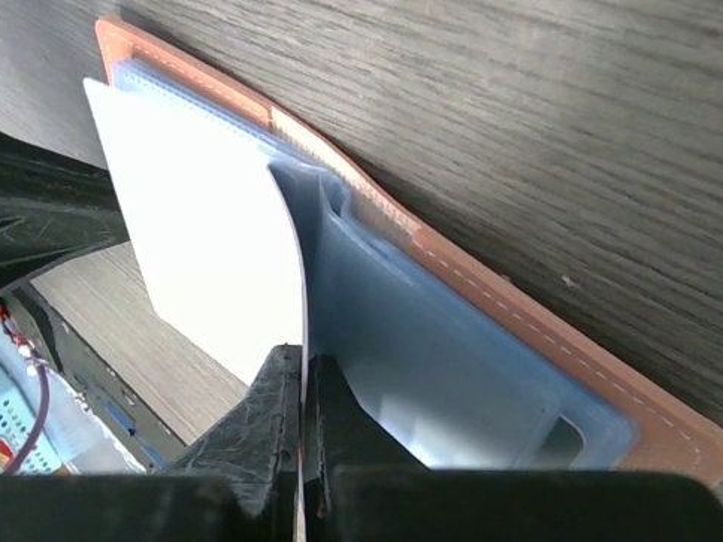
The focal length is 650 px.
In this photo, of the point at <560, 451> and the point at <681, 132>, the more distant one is the point at <560, 451>.
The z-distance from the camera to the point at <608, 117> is 87 mm.
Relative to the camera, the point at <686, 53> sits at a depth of 77 mm.
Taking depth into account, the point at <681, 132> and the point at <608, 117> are 9 mm apart.
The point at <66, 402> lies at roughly 553 mm from the camera.
